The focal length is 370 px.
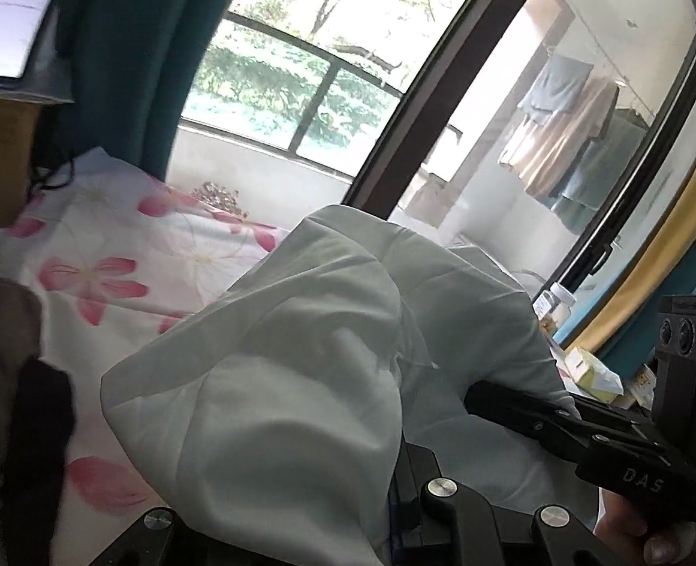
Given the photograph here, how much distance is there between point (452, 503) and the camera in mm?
69

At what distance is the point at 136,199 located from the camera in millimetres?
375

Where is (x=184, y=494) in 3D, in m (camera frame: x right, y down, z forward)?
(-0.034, 0.042, 0.061)

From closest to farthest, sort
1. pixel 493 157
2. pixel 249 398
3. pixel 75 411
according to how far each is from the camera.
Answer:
pixel 249 398 < pixel 75 411 < pixel 493 157

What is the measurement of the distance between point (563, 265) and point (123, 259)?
1221mm

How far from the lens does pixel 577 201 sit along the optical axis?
165.3 cm

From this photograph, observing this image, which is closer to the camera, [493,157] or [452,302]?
[452,302]

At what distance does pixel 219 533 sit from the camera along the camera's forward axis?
5.7 cm

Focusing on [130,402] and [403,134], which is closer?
[130,402]

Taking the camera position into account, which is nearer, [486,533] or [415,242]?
[486,533]

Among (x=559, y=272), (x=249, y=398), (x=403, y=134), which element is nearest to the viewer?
(x=249, y=398)

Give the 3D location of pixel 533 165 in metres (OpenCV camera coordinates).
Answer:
(0.820, -0.545, 1.456)

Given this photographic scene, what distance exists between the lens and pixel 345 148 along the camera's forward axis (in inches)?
83.16

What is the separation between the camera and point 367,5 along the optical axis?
1603 mm

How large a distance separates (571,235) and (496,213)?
2.185 ft

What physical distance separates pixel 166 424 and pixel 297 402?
0.105 ft

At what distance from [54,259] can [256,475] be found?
0.945 ft

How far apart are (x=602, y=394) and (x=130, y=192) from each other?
33.11 inches

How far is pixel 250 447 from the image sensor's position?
68mm

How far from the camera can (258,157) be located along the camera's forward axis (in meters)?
1.810

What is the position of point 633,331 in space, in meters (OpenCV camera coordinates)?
(0.920, 0.133, 0.928)

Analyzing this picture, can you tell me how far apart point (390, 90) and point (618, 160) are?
4.363ft

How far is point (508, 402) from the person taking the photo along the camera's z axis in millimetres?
153
